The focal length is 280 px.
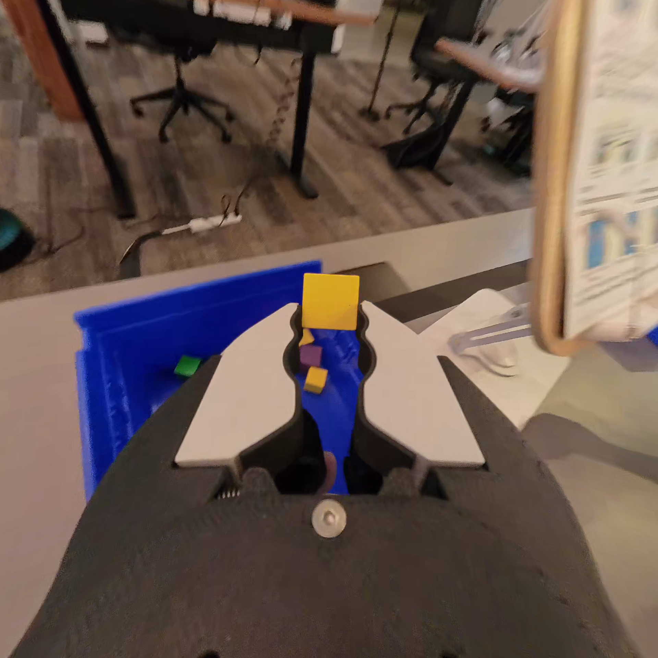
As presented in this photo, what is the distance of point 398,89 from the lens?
3547mm

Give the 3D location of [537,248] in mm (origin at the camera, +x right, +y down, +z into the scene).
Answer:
(133, -51, 176)

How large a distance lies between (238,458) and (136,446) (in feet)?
0.081

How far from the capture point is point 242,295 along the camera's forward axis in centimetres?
27.6

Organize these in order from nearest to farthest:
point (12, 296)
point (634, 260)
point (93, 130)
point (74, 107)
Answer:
point (634, 260) < point (12, 296) < point (93, 130) < point (74, 107)

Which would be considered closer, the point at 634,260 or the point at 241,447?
the point at 241,447

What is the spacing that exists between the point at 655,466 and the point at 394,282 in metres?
0.410

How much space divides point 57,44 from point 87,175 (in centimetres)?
59.8

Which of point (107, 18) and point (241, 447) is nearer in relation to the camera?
point (241, 447)

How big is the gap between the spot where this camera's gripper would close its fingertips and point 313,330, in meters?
0.196

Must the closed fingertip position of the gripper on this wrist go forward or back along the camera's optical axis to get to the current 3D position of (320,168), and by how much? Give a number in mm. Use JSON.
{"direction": "forward", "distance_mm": 1911}

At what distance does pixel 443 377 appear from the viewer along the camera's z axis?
8.4 cm

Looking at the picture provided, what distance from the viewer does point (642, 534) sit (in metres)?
0.302

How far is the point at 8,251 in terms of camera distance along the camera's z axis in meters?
1.080

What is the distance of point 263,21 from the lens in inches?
41.14

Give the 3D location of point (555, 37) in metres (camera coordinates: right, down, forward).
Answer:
(0.117, -0.150, 0.142)

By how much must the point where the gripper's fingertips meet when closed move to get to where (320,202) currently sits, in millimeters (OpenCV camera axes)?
(-56, -817, 1667)

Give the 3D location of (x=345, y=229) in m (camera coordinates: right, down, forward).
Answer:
(0.100, -0.612, 1.703)

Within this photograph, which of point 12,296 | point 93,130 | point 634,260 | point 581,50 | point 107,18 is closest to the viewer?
point 581,50

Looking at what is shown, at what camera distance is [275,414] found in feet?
0.238

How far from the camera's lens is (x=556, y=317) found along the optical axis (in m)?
0.192

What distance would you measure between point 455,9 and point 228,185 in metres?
2.585

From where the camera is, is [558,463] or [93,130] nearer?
[558,463]

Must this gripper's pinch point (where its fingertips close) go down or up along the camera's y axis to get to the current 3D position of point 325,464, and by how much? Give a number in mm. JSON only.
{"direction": "down", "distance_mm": 148}

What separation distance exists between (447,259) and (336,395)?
1.157 feet

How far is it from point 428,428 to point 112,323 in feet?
0.844

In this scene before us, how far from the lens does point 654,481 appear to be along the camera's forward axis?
0.341 metres
